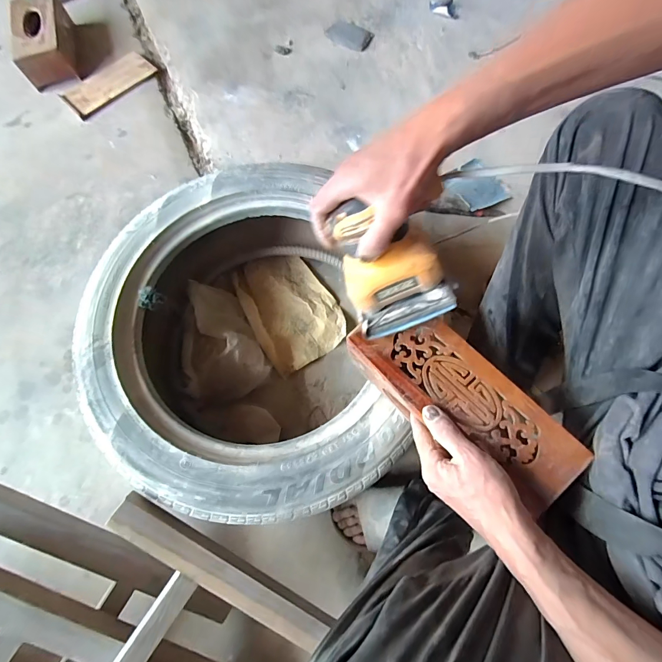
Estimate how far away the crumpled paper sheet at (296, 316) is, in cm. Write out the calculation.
Endpoints: (259, 258), (311, 363)
Physical size ~ 24.9 cm
Apparent size = sqrt((311 - 259)**2 + (363 - 258)**2) = 117 px
Focal length ~ 370 px
Distance from the camera = focal length * physical size / apparent size = 370 * 24.9 / 117 = 78.7 cm
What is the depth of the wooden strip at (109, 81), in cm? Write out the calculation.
Endpoints: (71, 108), (146, 59)
Physical size ~ 25.3 cm
Apparent size = sqrt((146 - 71)**2 + (108 - 59)**2) = 90 px
Distance from the camera = focal length * physical size / apparent size = 370 * 25.3 / 90 = 104.0 cm
